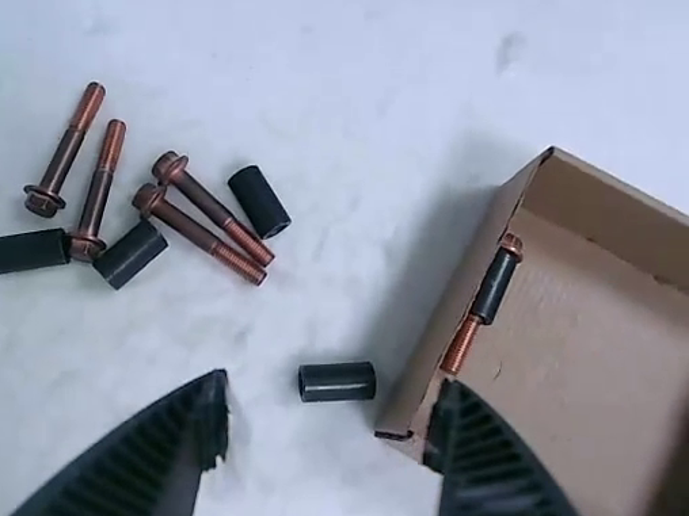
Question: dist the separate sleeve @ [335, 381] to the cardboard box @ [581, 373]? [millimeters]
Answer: 125 millimeters

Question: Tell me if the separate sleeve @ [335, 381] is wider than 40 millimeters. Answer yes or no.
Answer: no

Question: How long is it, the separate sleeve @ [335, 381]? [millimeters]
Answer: 35 millimeters

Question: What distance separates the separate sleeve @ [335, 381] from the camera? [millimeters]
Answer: 281 millimeters

